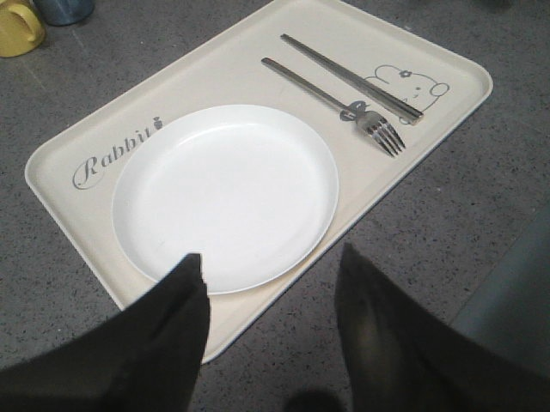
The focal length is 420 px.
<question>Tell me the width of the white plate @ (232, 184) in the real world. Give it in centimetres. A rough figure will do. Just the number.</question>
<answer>18</answer>
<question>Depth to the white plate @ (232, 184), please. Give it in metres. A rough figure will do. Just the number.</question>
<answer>0.36</answer>
